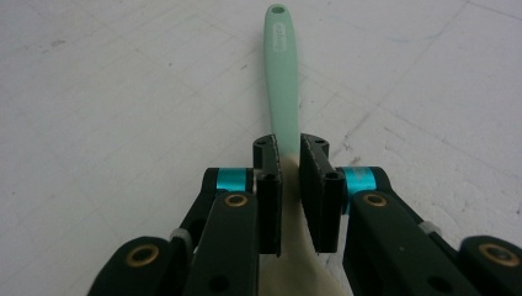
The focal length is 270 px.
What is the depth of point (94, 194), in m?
0.118
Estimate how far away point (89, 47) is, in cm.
17.5
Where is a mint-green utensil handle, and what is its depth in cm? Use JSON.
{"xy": [280, 37], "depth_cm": 15.4}
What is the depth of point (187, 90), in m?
0.151
